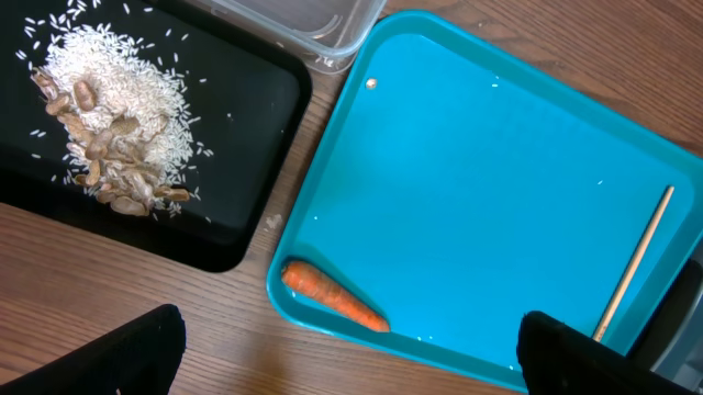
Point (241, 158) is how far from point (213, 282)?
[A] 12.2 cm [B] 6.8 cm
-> [A] 12.2 cm
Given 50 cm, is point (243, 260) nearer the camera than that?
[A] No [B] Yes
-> [B] Yes
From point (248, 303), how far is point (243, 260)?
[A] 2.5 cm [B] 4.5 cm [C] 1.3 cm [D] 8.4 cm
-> [B] 4.5 cm
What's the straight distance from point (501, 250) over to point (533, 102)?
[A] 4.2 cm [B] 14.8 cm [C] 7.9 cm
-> [B] 14.8 cm
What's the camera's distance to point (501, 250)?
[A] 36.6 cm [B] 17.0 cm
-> [A] 36.6 cm
